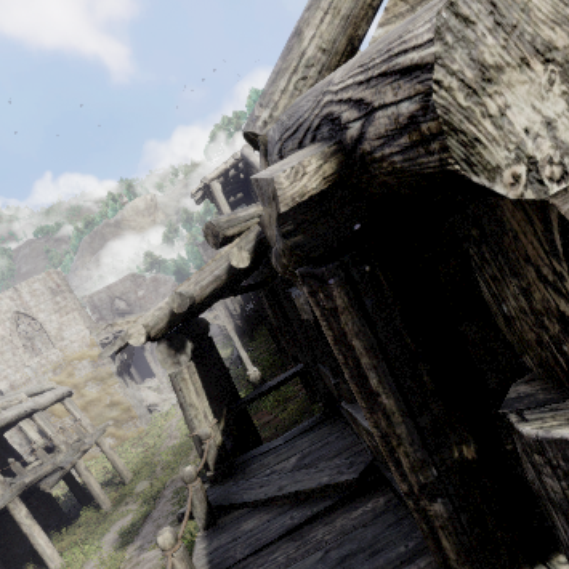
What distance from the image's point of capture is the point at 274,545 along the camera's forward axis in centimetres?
478

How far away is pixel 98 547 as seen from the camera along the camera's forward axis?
14.1 m

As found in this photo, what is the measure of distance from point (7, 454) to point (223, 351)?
27749 millimetres

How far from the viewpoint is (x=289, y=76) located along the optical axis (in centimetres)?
348

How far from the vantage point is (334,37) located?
3.50m

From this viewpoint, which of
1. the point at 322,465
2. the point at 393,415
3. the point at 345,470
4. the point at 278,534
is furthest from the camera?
the point at 322,465

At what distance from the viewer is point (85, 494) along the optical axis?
21.9 metres

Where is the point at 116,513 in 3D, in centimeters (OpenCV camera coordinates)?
(-584, 800, 1707)

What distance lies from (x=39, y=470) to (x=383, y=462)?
16.6 meters

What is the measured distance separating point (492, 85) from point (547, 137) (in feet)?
0.50

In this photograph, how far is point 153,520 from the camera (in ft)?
46.8

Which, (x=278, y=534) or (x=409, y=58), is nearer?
(x=409, y=58)

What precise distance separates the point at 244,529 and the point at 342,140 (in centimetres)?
501

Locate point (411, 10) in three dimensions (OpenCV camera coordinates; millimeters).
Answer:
(859, -1825, 3688)

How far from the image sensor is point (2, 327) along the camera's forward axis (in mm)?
30407

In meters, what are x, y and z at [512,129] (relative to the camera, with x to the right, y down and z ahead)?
(0.45, -0.30, 1.05)

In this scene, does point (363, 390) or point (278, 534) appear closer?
point (363, 390)

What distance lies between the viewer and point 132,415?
30833mm

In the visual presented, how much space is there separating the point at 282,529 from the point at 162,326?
3770 millimetres

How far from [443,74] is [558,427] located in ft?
2.61

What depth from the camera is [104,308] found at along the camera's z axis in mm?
54771

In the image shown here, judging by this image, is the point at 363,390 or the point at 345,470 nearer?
the point at 363,390

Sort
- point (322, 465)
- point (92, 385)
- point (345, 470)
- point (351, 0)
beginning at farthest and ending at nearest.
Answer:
1. point (92, 385)
2. point (322, 465)
3. point (345, 470)
4. point (351, 0)
